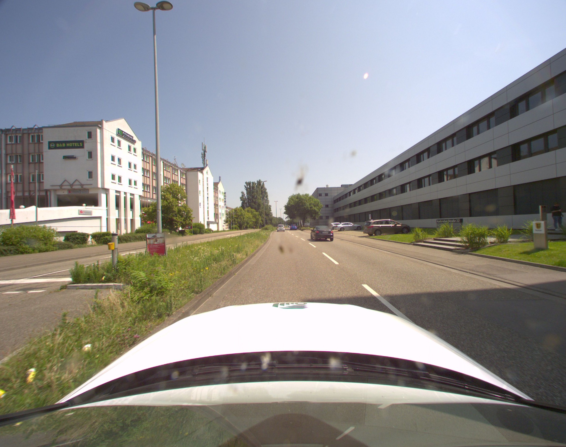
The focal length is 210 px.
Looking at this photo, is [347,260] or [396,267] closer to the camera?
[396,267]

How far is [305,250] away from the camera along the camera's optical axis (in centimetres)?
1270

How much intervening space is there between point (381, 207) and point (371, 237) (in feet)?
73.8

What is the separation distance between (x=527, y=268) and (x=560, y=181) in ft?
43.6

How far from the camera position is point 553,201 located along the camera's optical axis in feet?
45.9

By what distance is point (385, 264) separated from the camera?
26.1 feet

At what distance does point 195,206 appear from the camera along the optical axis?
56.4 meters

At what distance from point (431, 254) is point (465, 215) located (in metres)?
16.0

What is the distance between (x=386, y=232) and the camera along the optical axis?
20.8 metres

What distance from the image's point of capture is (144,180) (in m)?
40.6

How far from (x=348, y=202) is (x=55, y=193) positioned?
195 feet

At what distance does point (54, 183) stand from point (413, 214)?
169 ft

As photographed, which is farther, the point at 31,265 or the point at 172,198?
the point at 172,198

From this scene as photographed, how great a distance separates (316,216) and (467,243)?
60.2 m

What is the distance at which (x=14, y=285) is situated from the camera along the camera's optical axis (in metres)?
6.93

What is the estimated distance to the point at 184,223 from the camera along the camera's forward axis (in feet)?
116

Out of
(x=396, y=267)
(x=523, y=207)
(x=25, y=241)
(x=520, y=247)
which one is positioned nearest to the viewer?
(x=396, y=267)

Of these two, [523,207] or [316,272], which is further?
[523,207]

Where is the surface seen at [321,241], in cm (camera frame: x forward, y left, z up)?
(1907, -308, -170)

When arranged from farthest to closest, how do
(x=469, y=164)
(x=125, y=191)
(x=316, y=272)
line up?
(x=125, y=191), (x=469, y=164), (x=316, y=272)

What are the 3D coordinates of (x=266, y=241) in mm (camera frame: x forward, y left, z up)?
(18150, 1782, -1602)

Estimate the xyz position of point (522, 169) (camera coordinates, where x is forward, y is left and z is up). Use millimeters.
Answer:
(15492, -17226, 3810)

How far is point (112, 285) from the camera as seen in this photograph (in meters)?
5.62
